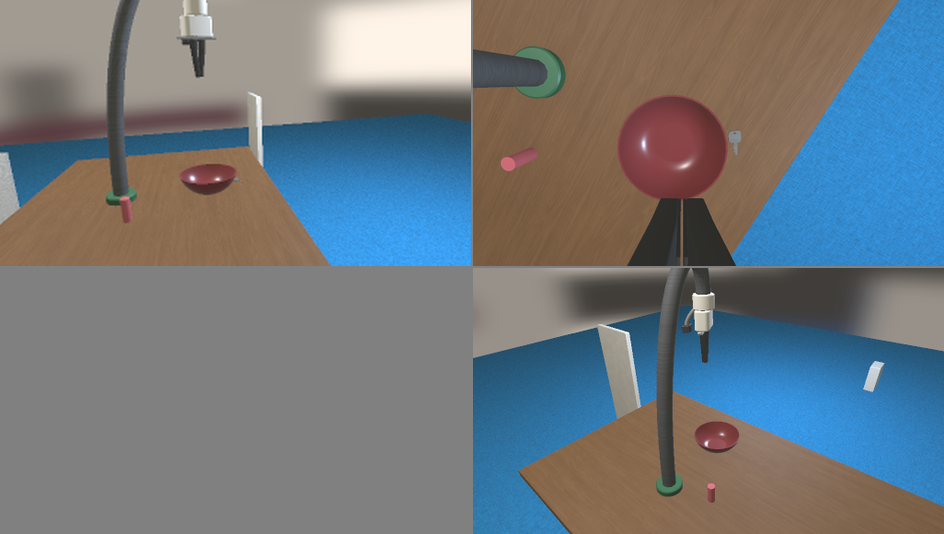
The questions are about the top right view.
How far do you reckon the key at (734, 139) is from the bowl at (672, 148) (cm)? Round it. roughly 12 centimetres
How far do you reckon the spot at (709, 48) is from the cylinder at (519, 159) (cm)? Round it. roughly 38 centimetres
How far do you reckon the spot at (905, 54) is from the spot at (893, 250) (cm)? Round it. roughly 100 centimetres
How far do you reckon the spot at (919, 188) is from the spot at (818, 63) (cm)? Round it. roughly 132 centimetres
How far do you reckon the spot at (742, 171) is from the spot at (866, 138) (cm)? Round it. roughly 108 centimetres
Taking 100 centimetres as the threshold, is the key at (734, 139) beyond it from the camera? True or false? false
